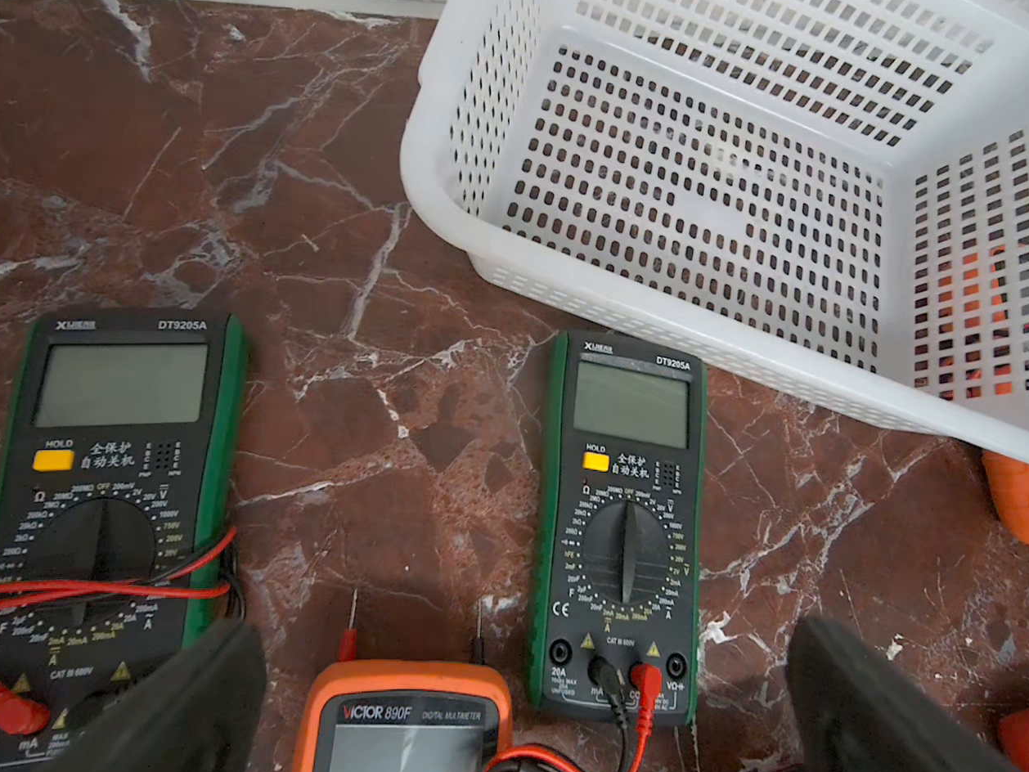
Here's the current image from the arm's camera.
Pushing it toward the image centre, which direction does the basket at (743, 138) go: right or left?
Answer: left
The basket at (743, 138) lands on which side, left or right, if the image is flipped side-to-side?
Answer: left
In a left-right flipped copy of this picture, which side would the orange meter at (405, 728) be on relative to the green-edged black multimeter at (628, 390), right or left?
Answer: right
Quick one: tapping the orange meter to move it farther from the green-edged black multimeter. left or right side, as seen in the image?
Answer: right
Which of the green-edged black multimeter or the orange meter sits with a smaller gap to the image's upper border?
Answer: the green-edged black multimeter
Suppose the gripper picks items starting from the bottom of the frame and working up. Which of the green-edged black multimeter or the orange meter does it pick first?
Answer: the orange meter
